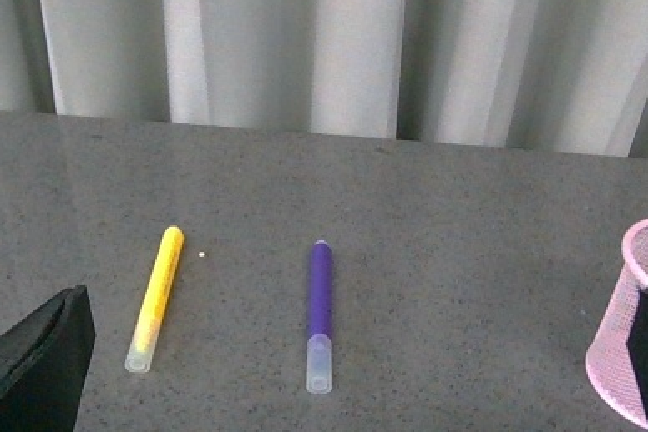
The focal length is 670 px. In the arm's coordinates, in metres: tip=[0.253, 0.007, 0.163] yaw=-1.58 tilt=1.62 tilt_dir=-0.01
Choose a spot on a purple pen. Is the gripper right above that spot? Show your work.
Purple pen: pixel (318, 352)
Going straight down, the gripper lands: below the picture
Offset right in the picture: about 0.013 m
Offset up in the picture: about 0.239 m
Picture right, in the arm's axes = (cos(yaw), sin(yaw)) = (cos(-1.58), sin(-1.58)) = (-0.009, -1.000)
Picture up, in the arm's axes = (-sin(yaw), cos(yaw)) = (1.000, -0.009)
Move = offset right * picture right + offset up * picture up = 0.013 * (-0.009, -1.000) + 0.239 * (1.000, -0.009) = (0.239, -0.015) m
New position = tip + move = (0.253, 0.007) + (0.239, -0.015) = (0.492, -0.008) m
Distance to move = sqrt(0.239^2 + (-0.015)^2) = 0.239 m
Lined up (within 0.02 m)? 0.239 >= 0.02, so no
